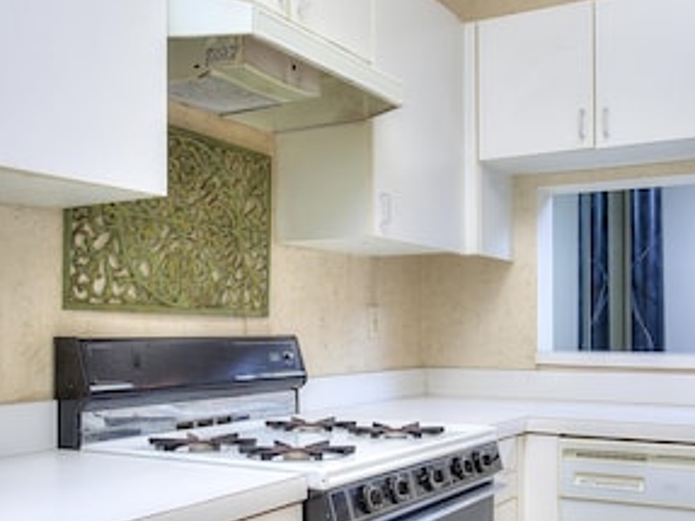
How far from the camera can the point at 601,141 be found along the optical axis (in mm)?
2665

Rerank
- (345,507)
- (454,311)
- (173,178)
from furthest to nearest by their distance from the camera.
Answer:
1. (454,311)
2. (173,178)
3. (345,507)

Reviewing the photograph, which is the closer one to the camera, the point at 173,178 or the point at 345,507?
the point at 345,507

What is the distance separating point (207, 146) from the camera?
226 cm

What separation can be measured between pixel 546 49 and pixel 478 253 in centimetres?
72

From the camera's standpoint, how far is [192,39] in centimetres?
182

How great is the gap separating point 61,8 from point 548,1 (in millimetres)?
2122

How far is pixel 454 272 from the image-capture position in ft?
10.7

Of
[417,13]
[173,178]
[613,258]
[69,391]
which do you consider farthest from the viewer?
[613,258]

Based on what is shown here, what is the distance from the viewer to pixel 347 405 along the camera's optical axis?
276cm

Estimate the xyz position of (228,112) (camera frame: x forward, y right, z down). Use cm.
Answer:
(227, -32, -39)

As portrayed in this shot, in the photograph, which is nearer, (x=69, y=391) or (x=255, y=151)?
(x=69, y=391)

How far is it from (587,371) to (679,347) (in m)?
2.10

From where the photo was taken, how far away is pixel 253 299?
94.9 inches

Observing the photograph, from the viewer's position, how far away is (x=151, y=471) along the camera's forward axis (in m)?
1.52

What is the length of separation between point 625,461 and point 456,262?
1.21 m

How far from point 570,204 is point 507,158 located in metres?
1.07

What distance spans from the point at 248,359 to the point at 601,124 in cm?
137

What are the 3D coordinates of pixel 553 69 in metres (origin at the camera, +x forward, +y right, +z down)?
(2.77, 0.69, -0.63)

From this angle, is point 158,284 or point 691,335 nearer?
point 158,284

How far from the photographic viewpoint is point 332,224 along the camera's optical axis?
245 cm

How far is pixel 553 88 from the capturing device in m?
2.77

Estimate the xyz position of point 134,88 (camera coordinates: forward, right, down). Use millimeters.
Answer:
(1627, -406, -326)
